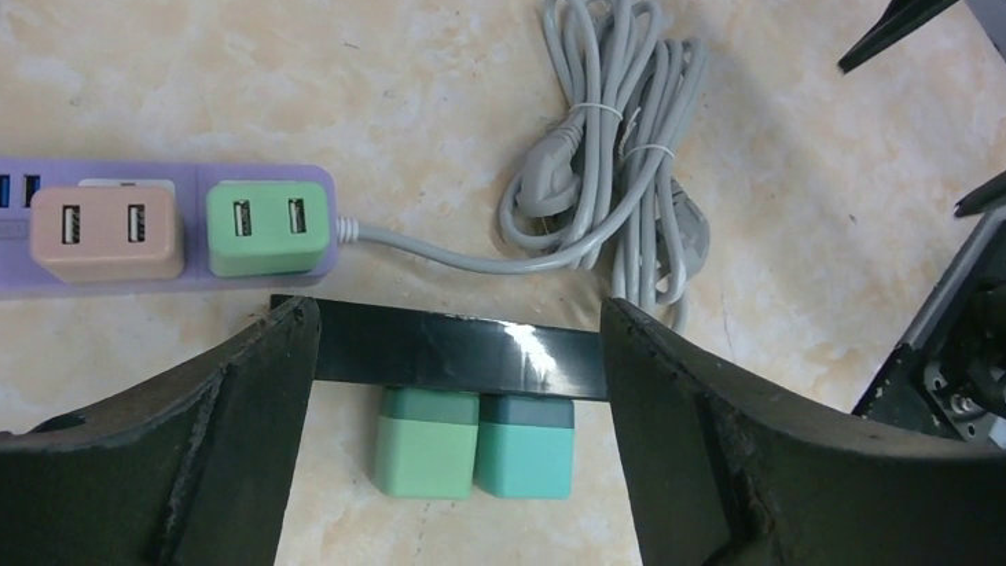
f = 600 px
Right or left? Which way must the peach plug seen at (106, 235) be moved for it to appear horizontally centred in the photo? Right
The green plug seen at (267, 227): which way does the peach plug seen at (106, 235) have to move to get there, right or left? Right
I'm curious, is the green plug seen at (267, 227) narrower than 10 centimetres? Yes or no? Yes
